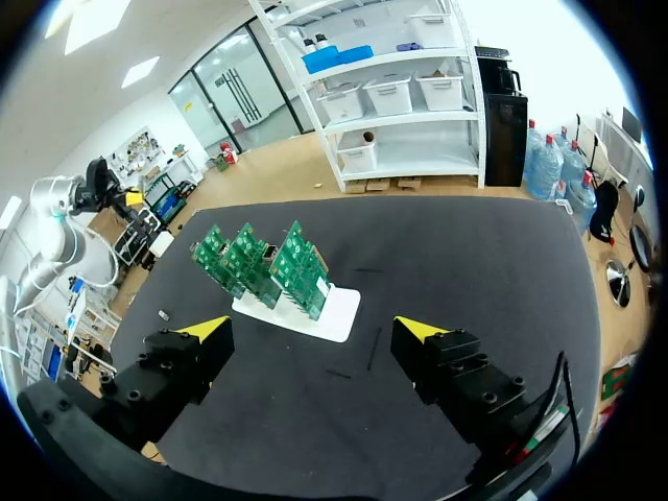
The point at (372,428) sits 17.6 centimetres from the camera.
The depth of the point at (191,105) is 318.9 centimetres.
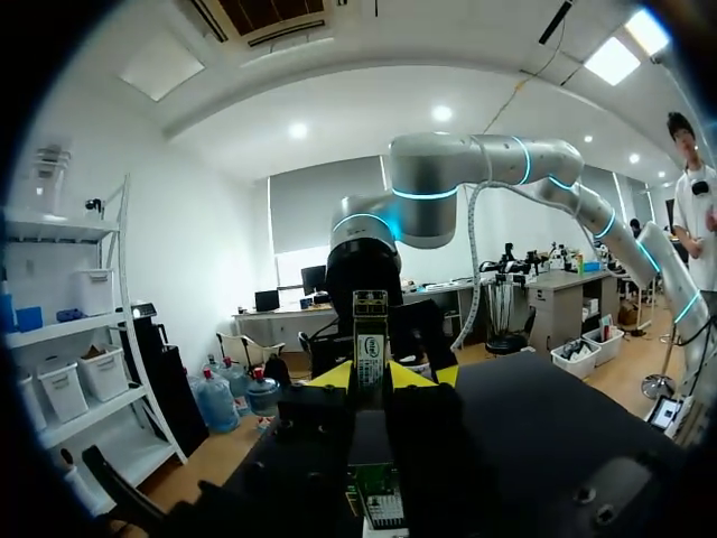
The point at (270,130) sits 187.8 centimetres from the camera.
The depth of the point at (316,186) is 297.1 centimetres.
